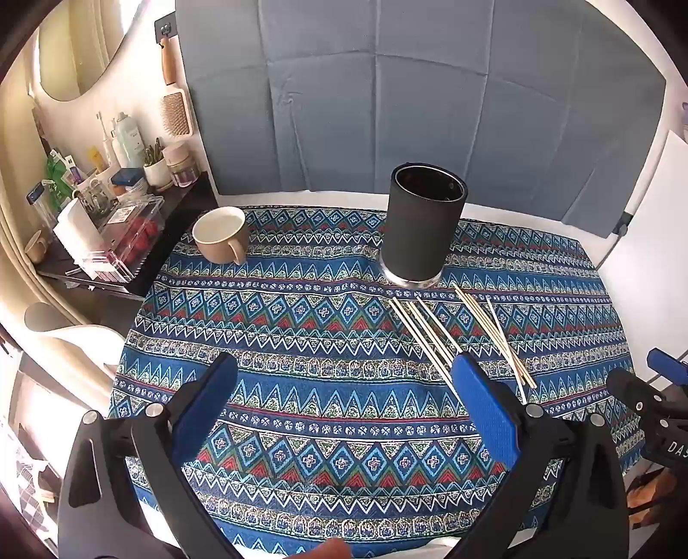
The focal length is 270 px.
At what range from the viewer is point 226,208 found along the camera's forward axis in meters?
0.44

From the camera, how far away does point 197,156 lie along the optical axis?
507 millimetres

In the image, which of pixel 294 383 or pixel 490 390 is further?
pixel 294 383

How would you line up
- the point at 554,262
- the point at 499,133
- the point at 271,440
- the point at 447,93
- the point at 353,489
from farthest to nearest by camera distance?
the point at 554,262
the point at 499,133
the point at 447,93
the point at 271,440
the point at 353,489

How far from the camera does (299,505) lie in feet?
0.71

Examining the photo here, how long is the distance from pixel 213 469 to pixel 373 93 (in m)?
0.63

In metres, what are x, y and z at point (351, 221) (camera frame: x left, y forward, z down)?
(-0.017, 0.514, -0.116)

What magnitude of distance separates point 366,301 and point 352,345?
0.249 feet

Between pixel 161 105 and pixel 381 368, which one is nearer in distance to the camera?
pixel 381 368

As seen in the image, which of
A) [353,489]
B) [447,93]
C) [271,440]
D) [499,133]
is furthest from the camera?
[499,133]

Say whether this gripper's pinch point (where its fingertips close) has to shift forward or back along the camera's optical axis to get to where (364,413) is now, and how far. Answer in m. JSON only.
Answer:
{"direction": "forward", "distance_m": 0.164}

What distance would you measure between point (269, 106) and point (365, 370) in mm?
498

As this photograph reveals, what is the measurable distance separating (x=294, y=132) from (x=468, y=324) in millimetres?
476

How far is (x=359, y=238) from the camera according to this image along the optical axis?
48.5 centimetres

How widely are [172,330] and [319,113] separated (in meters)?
0.47

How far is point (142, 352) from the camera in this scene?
0.33 m

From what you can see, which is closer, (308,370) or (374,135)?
(308,370)

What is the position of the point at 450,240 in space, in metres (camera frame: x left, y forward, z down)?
(-0.158, 0.362, -0.059)

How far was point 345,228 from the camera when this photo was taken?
1.649ft

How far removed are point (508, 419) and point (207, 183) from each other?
692mm

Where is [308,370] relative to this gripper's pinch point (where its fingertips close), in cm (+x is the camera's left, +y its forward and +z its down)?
(4.4, 19.9, 8.3)

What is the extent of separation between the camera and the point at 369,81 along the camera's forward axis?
1.222 ft

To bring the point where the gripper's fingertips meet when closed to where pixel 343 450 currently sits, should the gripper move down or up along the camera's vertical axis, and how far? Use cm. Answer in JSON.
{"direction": "down", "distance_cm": 16.4}

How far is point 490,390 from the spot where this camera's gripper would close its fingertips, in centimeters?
7.5

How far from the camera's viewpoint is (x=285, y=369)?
32.9 cm

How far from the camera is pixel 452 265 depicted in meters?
0.45

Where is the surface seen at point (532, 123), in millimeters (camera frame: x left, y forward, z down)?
(-389, 367, -322)
